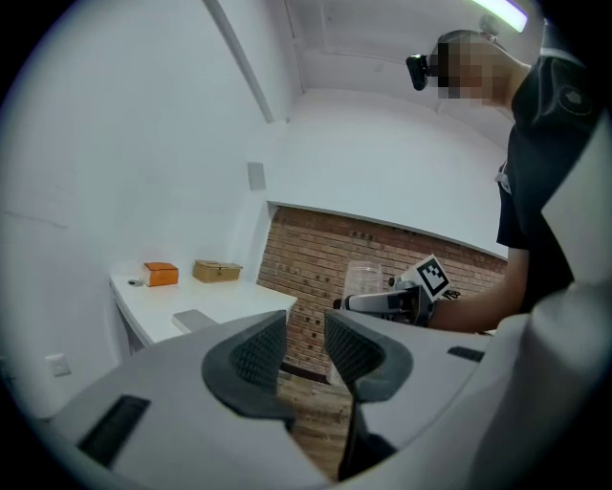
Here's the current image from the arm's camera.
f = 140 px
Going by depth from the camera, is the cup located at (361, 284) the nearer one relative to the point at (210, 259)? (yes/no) yes
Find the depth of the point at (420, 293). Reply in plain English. Its depth is about 18.0 cm.
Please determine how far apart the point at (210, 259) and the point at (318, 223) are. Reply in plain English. It's about 84.2 cm.
